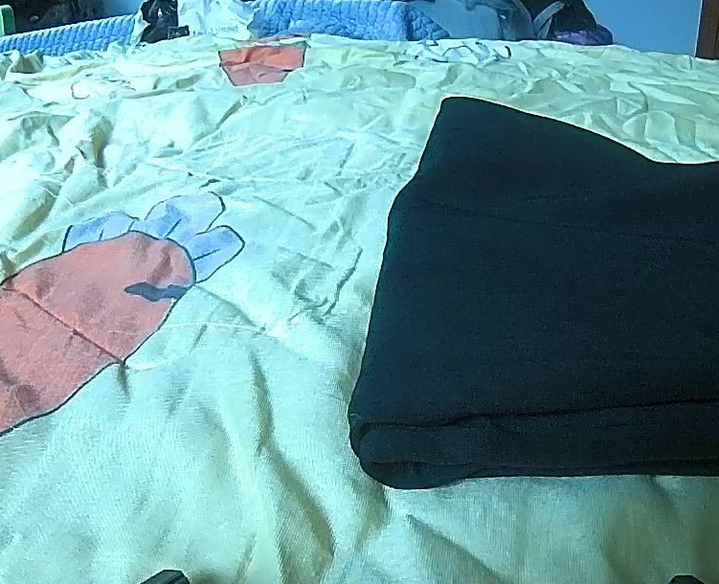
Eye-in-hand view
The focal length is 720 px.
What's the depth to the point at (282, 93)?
About 51.2 cm
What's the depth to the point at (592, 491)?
About 16.0 cm
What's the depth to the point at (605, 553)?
About 14.4 cm
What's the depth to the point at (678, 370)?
About 16.3 cm
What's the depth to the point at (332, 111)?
About 46.5 cm
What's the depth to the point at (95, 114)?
About 48.4 cm
